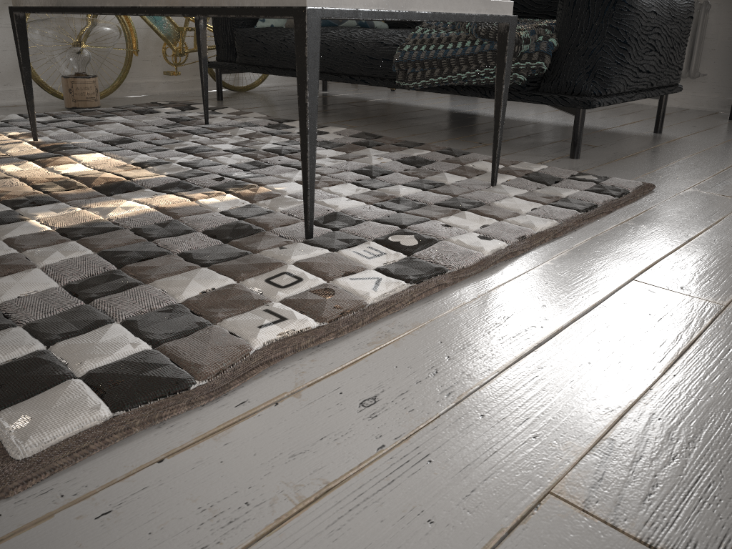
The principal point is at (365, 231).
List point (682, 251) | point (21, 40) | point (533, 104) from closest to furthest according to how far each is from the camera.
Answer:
point (682, 251), point (21, 40), point (533, 104)

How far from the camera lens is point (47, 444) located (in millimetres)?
662

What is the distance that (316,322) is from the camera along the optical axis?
93 cm

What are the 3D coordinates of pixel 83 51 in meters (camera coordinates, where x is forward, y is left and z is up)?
(2.94, 1.31, 0.84)

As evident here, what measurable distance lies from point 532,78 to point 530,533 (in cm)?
195

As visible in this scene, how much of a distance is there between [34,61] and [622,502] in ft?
11.0

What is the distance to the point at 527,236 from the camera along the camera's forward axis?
4.44ft

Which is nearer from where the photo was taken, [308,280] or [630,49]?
[308,280]

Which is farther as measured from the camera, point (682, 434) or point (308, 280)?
point (308, 280)

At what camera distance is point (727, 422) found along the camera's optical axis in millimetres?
753

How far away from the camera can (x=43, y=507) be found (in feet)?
1.97

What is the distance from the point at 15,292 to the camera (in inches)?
39.6

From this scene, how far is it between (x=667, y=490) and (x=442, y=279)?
1.73ft

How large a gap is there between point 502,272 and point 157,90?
320 centimetres

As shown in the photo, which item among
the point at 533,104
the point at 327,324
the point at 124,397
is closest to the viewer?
the point at 124,397

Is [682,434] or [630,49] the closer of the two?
[682,434]

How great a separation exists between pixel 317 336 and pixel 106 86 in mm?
3209

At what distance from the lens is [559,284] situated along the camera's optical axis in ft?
3.73

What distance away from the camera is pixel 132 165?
6.27ft

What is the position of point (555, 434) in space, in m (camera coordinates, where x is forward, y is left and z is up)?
(0.72, -0.22, -0.23)

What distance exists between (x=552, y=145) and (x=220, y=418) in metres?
2.03

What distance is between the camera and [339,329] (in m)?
0.92

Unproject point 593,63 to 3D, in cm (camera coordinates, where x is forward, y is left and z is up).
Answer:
(213, -77, 57)
